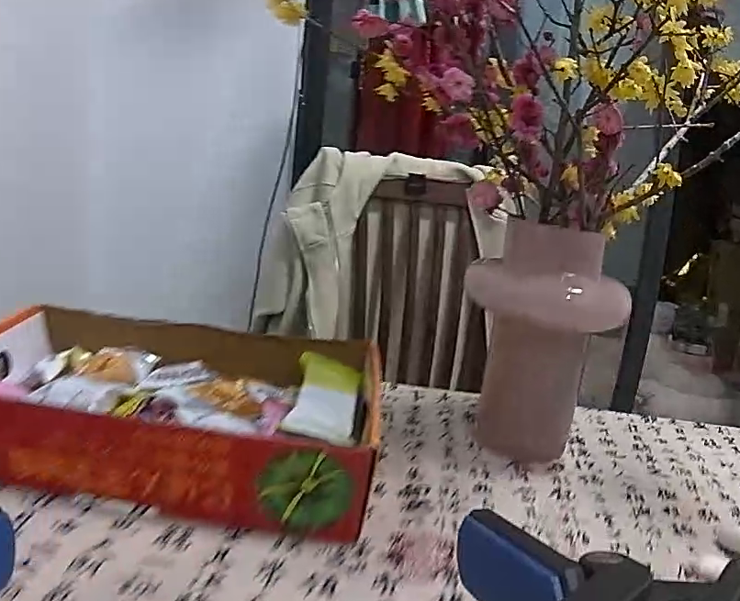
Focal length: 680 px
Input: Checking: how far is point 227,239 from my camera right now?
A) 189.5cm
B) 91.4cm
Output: A
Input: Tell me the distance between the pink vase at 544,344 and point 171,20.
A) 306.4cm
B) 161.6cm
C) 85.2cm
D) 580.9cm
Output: B
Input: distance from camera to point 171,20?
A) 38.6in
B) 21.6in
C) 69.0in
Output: C
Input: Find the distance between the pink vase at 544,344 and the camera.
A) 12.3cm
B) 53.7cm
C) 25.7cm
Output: B
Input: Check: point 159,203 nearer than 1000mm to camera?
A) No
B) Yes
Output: A
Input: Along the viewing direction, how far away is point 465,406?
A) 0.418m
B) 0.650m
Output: B
